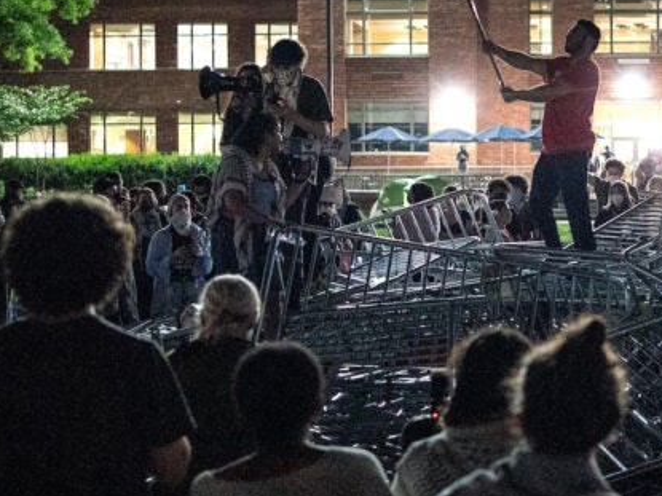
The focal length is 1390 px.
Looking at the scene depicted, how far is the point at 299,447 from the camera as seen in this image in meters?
3.42

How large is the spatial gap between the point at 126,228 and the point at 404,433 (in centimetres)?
189

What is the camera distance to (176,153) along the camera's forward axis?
55.0 m

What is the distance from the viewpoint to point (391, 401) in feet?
20.9

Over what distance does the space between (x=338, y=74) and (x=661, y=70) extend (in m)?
12.0

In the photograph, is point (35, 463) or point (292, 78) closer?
point (35, 463)

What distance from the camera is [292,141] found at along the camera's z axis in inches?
341

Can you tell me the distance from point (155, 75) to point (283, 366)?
5282cm

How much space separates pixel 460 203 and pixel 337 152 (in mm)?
3614

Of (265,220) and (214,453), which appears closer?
(214,453)

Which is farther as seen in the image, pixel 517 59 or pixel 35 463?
pixel 517 59

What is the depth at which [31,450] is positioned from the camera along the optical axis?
3.43 metres

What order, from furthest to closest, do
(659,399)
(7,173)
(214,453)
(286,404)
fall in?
(7,173), (659,399), (214,453), (286,404)

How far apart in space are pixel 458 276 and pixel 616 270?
1709mm

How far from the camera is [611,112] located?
50574 millimetres

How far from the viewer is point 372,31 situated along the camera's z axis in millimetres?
52320

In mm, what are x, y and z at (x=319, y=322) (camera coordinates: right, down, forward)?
(-48, 357, 6754)

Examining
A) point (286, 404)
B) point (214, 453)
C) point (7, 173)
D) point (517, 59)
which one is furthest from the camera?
point (7, 173)

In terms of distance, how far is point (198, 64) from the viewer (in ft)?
182

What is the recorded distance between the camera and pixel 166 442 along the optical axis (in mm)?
3468

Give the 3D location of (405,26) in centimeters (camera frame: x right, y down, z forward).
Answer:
(280, -832, 5206)

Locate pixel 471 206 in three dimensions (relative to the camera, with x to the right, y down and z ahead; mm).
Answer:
(1141, -336, 11311)

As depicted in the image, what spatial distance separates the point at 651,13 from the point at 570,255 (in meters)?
46.5
